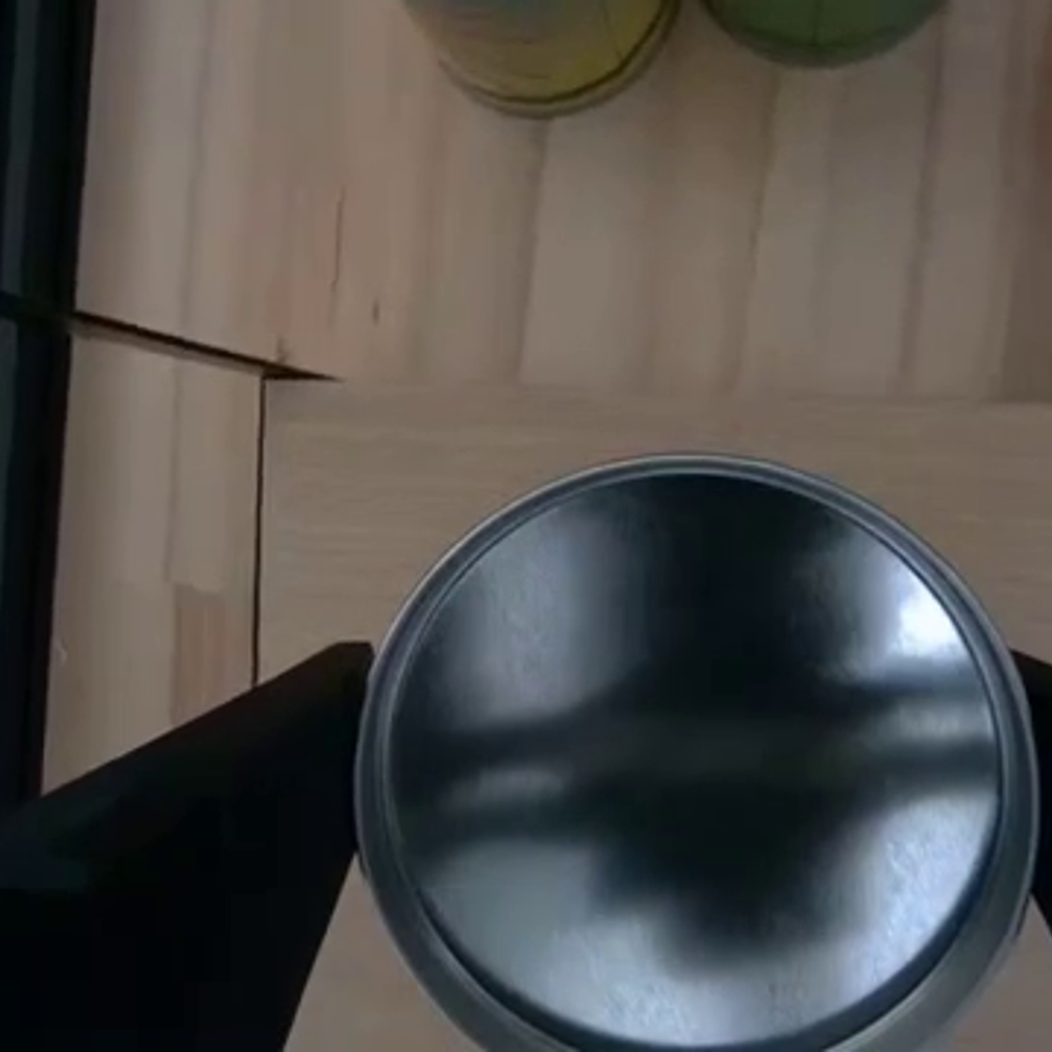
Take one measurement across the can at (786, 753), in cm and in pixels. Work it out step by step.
Real span ≈ 6.3 cm
Edges: (357, 753), (1035, 753)
Apparent span = 1035 - 357 = 678 px
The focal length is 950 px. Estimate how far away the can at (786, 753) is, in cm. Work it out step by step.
Distance = focal length * real span / apparent span = 950 * 6.3 / 678 = 8.8 cm
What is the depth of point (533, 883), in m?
0.089
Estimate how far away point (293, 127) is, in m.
0.231
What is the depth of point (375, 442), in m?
0.193
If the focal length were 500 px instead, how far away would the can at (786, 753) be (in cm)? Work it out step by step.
Distance = focal length * real span / apparent span = 500 * 6.3 / 678 = 4.6 cm
